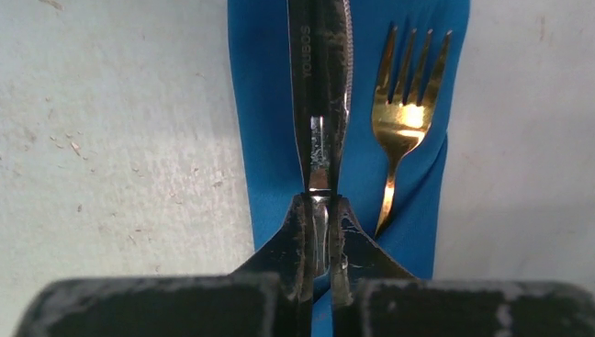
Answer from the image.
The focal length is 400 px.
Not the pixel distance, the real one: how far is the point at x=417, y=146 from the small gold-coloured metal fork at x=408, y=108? 0.018 meters
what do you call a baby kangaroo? a joey
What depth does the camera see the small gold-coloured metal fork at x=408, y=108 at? 0.152 meters
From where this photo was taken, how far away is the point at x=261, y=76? 0.146 meters
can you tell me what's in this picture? a black gripper reaches over a dark knife-like utensil and a gold-coloured fork lying on a folded blue cloth, on a pale speckled surface.
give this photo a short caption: cutlery on a blue cloth
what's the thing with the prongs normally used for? picking up and eating food
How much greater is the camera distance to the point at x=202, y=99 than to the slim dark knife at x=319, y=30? 0.058 meters
